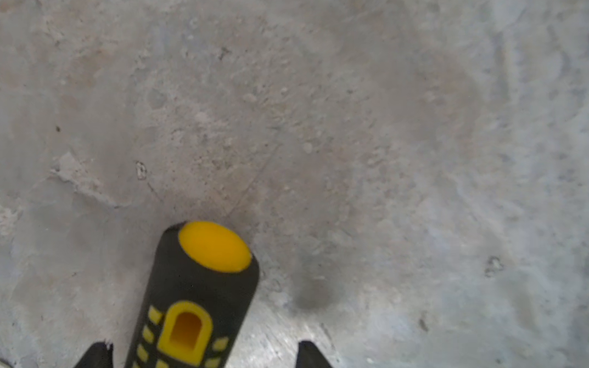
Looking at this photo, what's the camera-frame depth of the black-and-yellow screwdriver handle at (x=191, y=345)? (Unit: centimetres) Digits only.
8.4
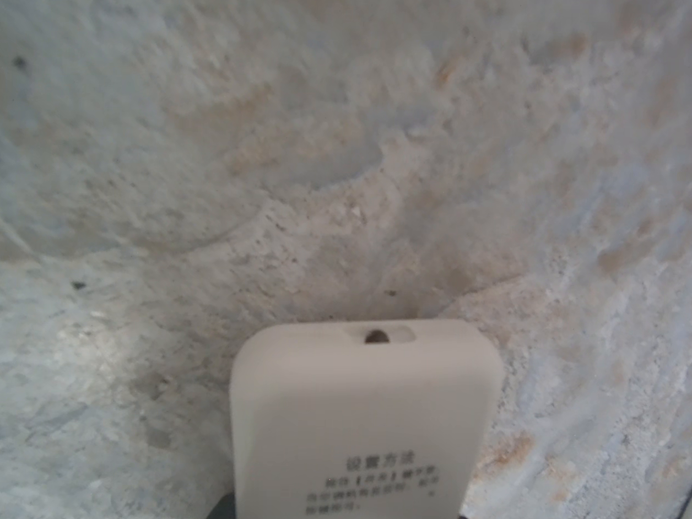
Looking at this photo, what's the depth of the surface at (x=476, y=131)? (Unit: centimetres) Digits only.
7.8
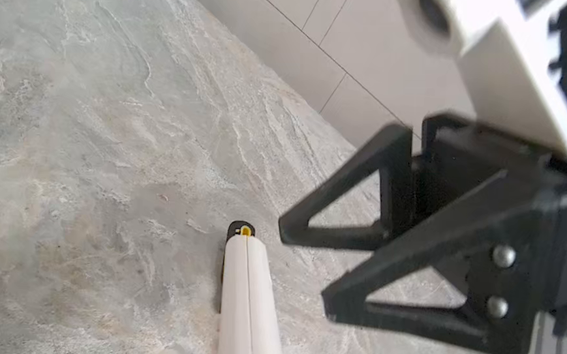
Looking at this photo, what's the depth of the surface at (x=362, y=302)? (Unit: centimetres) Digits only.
17.1
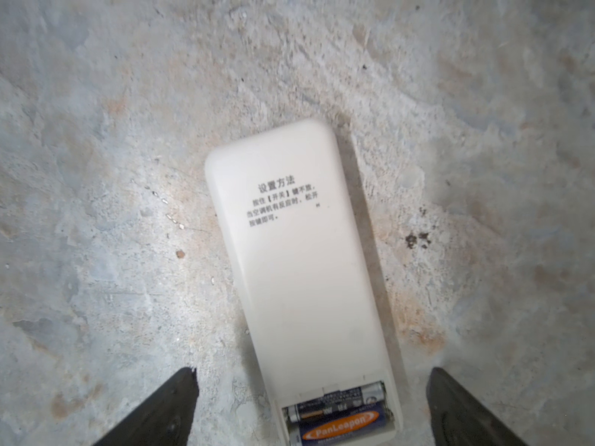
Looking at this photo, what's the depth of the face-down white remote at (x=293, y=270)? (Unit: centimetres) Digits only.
10.0
